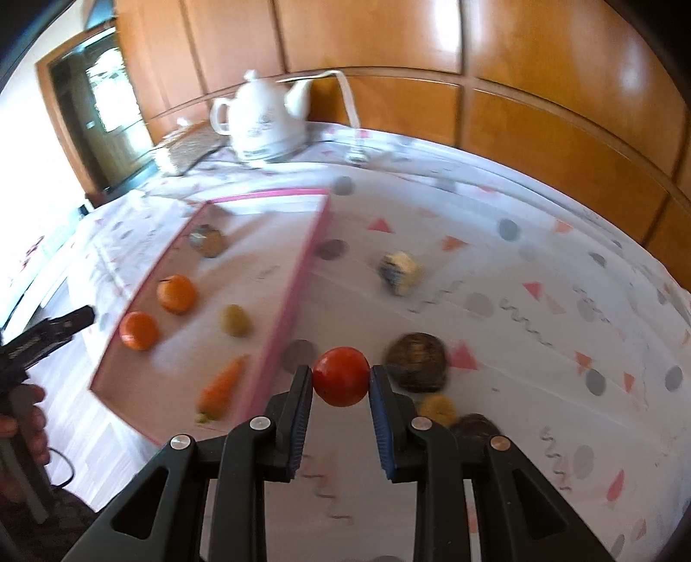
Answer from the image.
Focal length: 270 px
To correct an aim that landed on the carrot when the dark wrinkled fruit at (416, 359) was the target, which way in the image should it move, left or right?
Right.
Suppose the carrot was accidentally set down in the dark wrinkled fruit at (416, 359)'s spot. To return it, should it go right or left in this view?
Left.
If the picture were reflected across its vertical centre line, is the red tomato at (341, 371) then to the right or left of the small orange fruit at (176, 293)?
Left.
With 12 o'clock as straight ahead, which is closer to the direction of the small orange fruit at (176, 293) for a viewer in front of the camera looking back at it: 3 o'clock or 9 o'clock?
3 o'clock.
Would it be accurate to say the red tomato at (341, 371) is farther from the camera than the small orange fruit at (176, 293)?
No.
